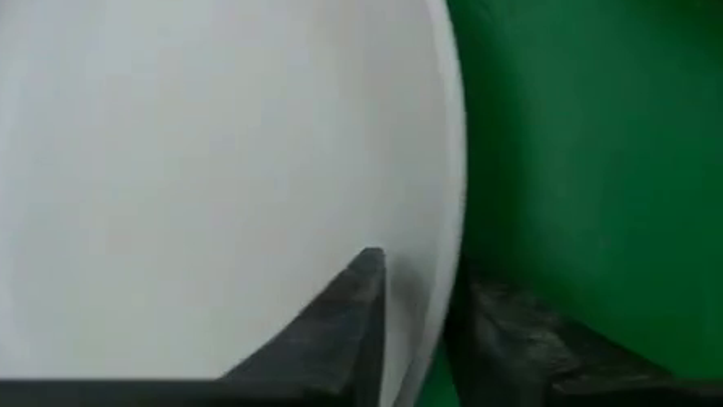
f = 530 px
**Find the depth of the surface at column 676, row 94. Give it in m. No need to be exact. Tell me briefly.**
Somewhere near 0.09m.

**What's the spatial distance between the surface at column 491, row 305 and the surface at column 608, row 29 in m? No need to be exact. Tell me briefly.**
The distance is about 0.06m.

**Estimate the camera's range to the surface at column 608, row 29. Give it in m. No need to be exact. Tell me briefly.**
The surface at column 608, row 29 sits about 0.10m away.

**what depth is the surface at column 605, row 162 at
Give it in m. No need to be exact. Tell me briefly.**
The camera is 0.10m from the surface at column 605, row 162.

**Need depth of the surface at column 491, row 305 from the camera. Give it in m. No need to be exact. Tell me briefly.**
About 0.08m from the camera.

**Estimate the true distance between the surface at column 676, row 94 and the surface at column 368, row 266. Give it in m. No need to be exact. Tell me briefly.**
About 0.06m.

**What is the distance between the camera and the surface at column 697, row 258 in m? No need to be exact. Tell me briefly.**
Looks like 0.09m.

**For this image, determine the depth of the surface at column 182, row 38. Give it in m. No need to be exact. Tell me briefly.**
It's 0.14m away.

